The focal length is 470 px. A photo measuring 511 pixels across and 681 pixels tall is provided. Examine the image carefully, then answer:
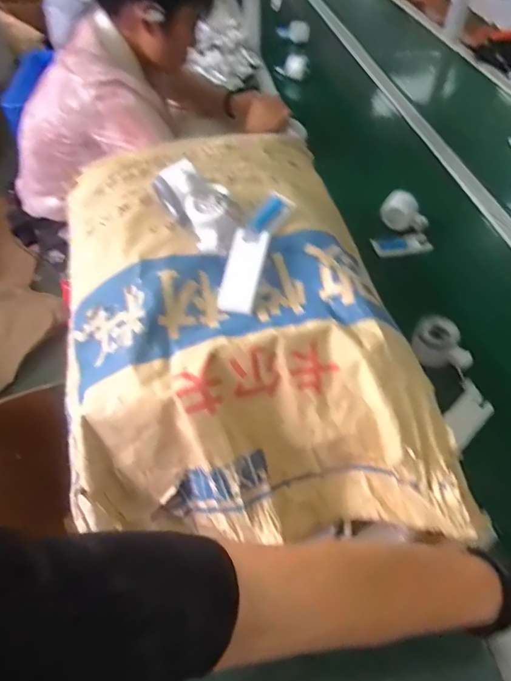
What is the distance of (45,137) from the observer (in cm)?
103.1

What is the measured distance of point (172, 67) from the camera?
3.431ft

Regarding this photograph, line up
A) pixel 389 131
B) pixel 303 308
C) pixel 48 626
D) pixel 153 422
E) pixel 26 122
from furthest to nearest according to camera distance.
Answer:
pixel 389 131 → pixel 26 122 → pixel 303 308 → pixel 153 422 → pixel 48 626

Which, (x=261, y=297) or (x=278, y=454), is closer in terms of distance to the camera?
(x=278, y=454)

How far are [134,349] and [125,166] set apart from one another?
365 millimetres

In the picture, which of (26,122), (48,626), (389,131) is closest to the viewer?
(48,626)

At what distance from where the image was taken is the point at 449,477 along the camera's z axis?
17.15 inches

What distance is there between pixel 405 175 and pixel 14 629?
212.4cm

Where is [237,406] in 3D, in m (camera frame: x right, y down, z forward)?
(-0.018, 0.067, 0.470)

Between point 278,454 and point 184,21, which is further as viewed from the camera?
point 184,21

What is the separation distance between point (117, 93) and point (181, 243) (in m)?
0.53

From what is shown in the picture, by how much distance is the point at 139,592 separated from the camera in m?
0.25

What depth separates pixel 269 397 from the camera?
0.47 metres

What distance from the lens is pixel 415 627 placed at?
32.5 centimetres

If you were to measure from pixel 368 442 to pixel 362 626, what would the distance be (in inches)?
7.26

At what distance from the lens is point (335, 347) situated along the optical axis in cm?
47.5

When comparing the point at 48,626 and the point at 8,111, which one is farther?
the point at 8,111

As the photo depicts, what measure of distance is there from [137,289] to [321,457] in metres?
0.28

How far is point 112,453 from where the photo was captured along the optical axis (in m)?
0.47

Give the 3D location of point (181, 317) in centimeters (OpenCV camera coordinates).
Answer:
(-8.2, -2.5, 51.9)

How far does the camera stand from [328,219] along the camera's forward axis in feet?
2.15

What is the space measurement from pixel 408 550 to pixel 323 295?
29.2 cm

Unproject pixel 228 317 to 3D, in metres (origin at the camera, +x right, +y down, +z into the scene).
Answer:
(-0.031, -0.026, 0.527)
